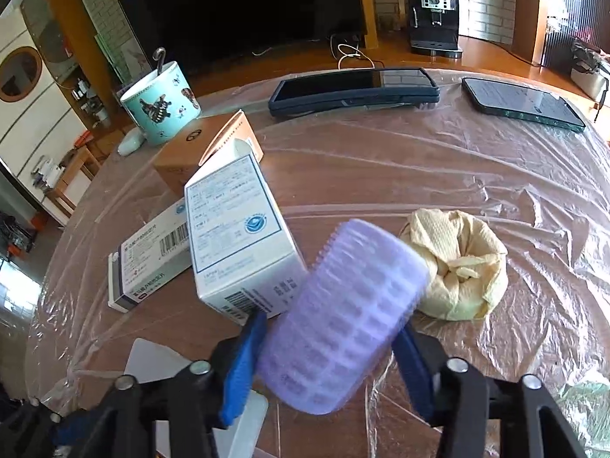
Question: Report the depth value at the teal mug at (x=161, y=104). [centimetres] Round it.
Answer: ~23 cm

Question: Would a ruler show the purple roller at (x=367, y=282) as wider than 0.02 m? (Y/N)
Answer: Y

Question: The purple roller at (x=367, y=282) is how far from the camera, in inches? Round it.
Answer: ~4 in

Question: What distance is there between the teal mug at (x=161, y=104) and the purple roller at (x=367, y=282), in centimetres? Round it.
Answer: ~30 cm

